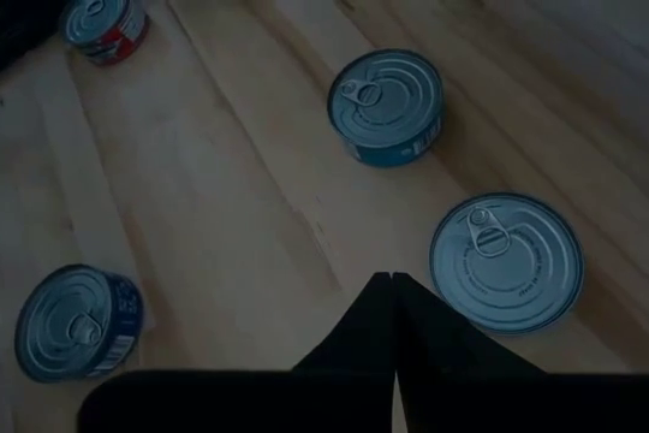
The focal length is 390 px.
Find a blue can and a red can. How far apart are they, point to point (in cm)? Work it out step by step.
Blue can: pixel (77, 319), depth ≈ 28.4 cm
Red can: pixel (106, 24), depth ≈ 39.7 cm
Gap in the image plane ≈ 27.9 cm
Depth gap = 39.7 - 28.4 = 11.3 cm
Straight-line distance = √(gap in the image plane² + depth gap²) = √(27.9² + 11.3²) = 30.1 cm
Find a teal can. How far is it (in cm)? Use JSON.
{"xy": [386, 105], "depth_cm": 28.4}
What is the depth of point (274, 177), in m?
0.323
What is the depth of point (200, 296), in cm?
30.2
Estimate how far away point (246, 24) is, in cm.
39.3
